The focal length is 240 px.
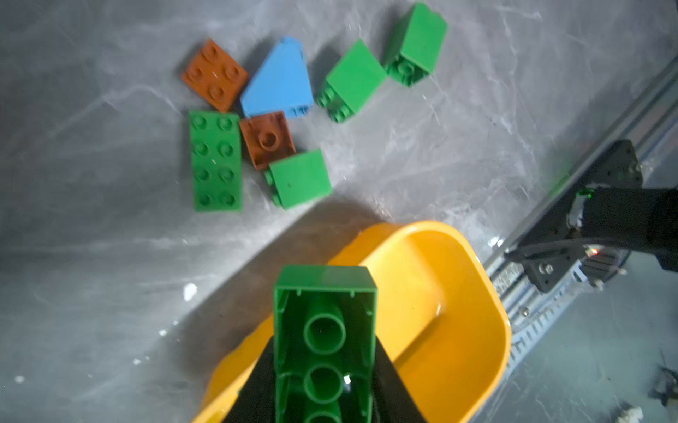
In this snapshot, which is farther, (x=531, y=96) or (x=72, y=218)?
(x=531, y=96)

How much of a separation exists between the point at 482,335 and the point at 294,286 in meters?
0.22

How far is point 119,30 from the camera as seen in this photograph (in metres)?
0.16

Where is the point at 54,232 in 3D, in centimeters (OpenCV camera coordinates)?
(-18.5, 1.2, 16.1)

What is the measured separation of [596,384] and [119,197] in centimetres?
61.5

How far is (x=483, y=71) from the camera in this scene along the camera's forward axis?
236 millimetres

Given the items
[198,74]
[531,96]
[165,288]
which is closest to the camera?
[198,74]

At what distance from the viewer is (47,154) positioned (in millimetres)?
155

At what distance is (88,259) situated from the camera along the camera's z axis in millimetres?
168

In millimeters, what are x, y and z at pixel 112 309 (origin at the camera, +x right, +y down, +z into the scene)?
(-158, 67, 175)

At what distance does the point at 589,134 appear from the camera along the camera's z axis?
0.939 ft

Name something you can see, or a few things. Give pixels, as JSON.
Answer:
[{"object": "held brick", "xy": [325, 330]}]

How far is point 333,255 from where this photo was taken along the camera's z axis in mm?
217

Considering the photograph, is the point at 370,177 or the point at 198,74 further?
the point at 370,177

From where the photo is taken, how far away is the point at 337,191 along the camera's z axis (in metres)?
0.21

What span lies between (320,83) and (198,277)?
6.97 inches

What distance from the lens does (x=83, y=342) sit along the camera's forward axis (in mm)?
173
